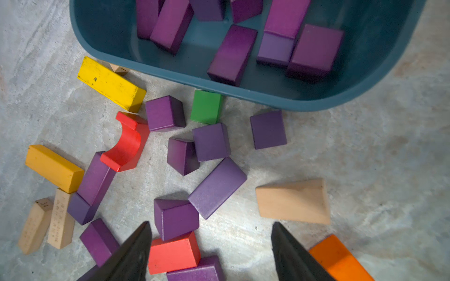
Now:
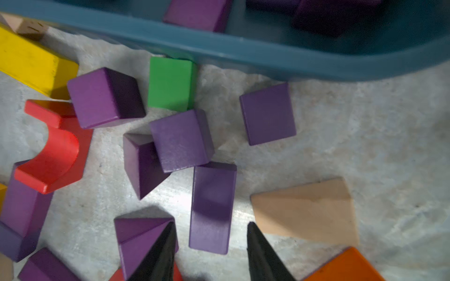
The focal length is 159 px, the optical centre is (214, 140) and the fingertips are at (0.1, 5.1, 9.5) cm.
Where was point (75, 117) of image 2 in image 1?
[144, 123]
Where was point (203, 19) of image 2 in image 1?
[230, 71]
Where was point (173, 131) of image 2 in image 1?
[207, 135]
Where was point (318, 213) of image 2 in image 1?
[301, 199]
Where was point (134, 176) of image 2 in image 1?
[180, 161]
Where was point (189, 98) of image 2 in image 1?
[217, 116]
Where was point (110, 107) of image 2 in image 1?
[169, 119]
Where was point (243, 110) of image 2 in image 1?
[252, 127]
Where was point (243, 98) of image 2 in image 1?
[252, 119]
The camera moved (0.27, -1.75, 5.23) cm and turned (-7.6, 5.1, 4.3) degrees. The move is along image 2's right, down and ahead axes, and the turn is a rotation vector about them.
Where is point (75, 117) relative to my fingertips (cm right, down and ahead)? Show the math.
In image 1: (144, 123)
Lens distortion: small
Without the rotation = (144, 123) rotated by (7.6, -5.1, -4.3) degrees = (123, 106)
Disparity in x = 123 − 75 = 48 px
Pixels from centre = 123 − 214 = -91 px
Depth = (focal length × move right − pixels from centre × move ahead) / disparity = (159 × 0.27 − (-91) × 5.23) / 48 = (42.93 − (-475.93)) / 48 = 518.86 / 48 = 10.8 cm
Right of the camera = (x − centre x) × depth / focal length = (75 − 214) × 10.8 / 159 = -9.4 cm
Down from the camera = (y − centre y) × depth / focal length = (117 − 140) × 10.8 / 159 = -1.6 cm
Offset = (right, down, depth) − fingertips = (-9.4, -1.6, 10.8) − (0.1, 5.1, 9.5) = (-9.5, -6.7, 1.3) cm
Between the fingers? no
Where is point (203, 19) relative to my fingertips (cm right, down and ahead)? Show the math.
In image 1: (230, 71)
Lens distortion: small
Without the rotation = (230, 71) rotated by (7.6, -5.1, -4.3) degrees = (210, 44)
Disparity in y = 44 − 19 = 25 px
Pixels from centre = 44 − 140 = -96 px
Depth = (focal length × move down − pixels from centre × move ahead) / disparity = (159 × (-1.75) − (-96) × 5.23) / 25 = (-278.25 − (-502.08)) / 25 = 223.83 / 25 = 9.0 cm
Right of the camera ≈ -0.6 cm
Down from the camera ≈ -6.4 cm
Offset = (right, down, depth) − fingertips = (-0.6, -6.4, 9.0) − (0.1, 5.1, 9.5) = (-0.7, -11.5, -0.5) cm
Between the fingers? no
